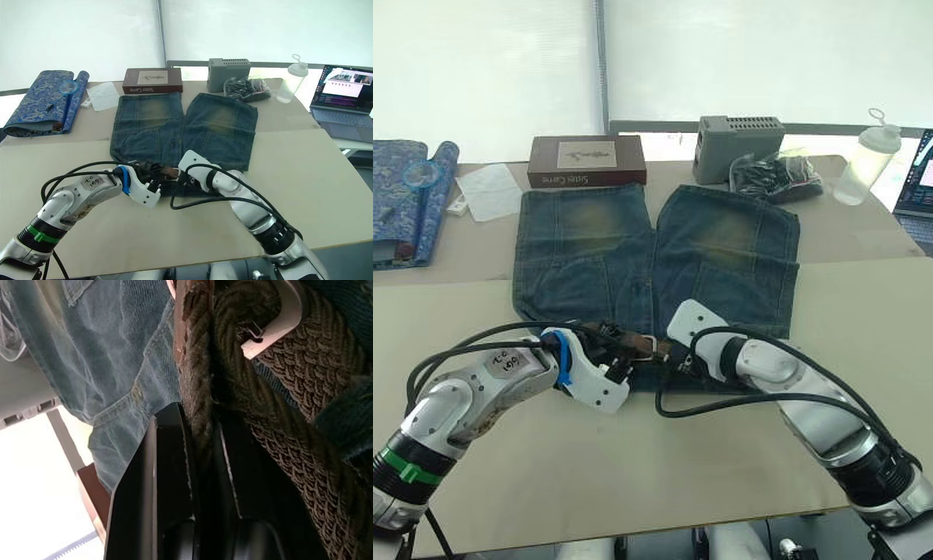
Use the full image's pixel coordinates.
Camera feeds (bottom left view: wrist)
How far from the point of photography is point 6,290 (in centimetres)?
40.8

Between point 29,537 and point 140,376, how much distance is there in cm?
63.7

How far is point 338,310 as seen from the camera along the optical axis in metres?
0.094

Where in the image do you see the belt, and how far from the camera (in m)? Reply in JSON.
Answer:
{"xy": [283, 448], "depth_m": 0.083}

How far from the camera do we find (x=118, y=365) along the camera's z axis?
24.2cm

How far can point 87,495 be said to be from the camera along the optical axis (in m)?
0.476

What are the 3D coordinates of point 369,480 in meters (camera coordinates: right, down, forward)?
(0.046, 0.015, 0.095)

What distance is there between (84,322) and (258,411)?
0.716 feet

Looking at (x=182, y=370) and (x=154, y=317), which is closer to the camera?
(x=182, y=370)

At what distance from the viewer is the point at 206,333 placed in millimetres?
83

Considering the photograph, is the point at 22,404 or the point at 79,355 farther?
the point at 22,404

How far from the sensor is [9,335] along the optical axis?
1.448 ft

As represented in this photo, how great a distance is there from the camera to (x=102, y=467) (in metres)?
0.390

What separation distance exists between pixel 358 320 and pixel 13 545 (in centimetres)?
78.2

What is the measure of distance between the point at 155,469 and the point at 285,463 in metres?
0.035

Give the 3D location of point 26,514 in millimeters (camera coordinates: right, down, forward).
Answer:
(-325, 190, 723)

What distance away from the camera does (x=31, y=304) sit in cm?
38.6

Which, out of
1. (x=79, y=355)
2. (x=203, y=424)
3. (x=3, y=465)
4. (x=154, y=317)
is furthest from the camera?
(x=3, y=465)
